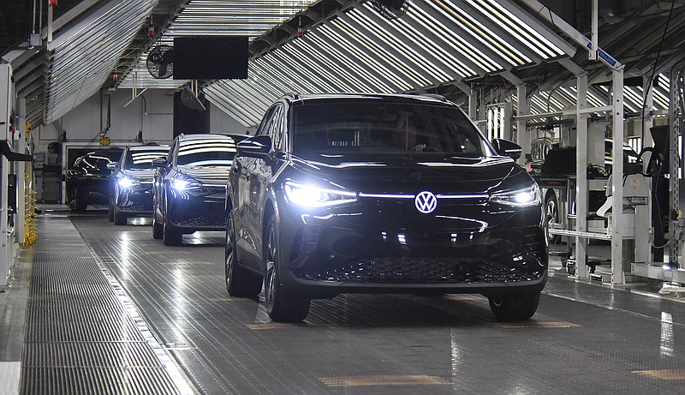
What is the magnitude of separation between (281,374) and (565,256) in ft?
28.3

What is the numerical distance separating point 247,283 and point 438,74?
33.9 ft

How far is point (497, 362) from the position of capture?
6.39 metres

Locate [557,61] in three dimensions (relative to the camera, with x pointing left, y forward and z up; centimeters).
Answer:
(-265, 1397, 168)

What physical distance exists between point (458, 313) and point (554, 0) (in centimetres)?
696

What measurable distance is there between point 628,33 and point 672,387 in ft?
38.5

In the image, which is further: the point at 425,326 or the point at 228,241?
the point at 228,241

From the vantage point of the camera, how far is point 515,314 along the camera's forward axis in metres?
8.18

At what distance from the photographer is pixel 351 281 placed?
7363 millimetres

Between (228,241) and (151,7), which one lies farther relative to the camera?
(151,7)

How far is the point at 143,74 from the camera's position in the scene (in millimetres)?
39031

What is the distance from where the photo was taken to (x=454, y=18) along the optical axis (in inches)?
663

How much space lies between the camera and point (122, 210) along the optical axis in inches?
905

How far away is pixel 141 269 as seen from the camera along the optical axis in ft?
40.9

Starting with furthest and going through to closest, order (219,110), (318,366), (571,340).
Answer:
(219,110)
(571,340)
(318,366)

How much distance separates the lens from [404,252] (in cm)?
734

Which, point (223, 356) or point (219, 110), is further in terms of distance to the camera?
point (219, 110)

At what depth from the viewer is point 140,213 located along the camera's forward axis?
22859mm

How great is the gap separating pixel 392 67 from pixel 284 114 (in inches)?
510

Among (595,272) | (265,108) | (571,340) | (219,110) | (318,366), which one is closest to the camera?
(318,366)

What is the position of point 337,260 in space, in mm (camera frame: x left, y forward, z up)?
(30, 7320, -404)

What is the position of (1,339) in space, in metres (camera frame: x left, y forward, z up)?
(2.15, 7.13, -0.89)

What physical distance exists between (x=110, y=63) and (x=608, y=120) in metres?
16.2
